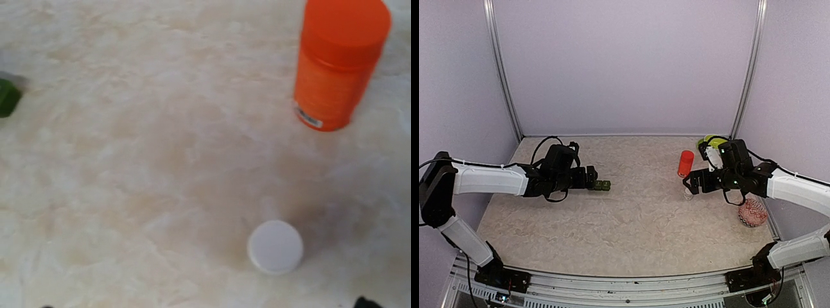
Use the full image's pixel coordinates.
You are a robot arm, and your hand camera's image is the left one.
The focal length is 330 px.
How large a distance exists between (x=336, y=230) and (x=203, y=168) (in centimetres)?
11.4

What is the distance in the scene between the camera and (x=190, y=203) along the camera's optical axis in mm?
255

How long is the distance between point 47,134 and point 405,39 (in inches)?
14.26

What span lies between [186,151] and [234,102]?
0.196 feet

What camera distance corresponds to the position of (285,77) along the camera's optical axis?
0.283 m

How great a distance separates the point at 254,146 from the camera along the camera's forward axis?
0.866 ft

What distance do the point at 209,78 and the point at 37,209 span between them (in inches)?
7.84

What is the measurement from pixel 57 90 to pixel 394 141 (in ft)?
1.070

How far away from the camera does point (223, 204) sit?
250mm

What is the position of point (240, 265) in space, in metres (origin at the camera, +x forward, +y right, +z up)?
(0.231, 0.028, -0.082)

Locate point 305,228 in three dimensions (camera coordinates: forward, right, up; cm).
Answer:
(23.2, 7.6, -5.5)

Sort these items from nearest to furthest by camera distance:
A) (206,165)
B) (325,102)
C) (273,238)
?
(273,238), (325,102), (206,165)

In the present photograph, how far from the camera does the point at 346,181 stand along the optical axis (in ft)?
0.785

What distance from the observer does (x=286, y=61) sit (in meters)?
0.289

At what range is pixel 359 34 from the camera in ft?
0.535

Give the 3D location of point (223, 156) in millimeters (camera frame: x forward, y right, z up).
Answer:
(265, 17, -2)

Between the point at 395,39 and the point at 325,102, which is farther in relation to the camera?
the point at 395,39

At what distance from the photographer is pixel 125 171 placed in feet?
0.907

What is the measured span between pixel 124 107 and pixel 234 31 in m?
0.131

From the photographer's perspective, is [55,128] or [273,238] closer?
[273,238]

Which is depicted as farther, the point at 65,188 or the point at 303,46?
the point at 65,188

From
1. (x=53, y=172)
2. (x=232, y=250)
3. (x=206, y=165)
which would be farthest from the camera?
(x=53, y=172)

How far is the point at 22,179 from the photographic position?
0.294 m
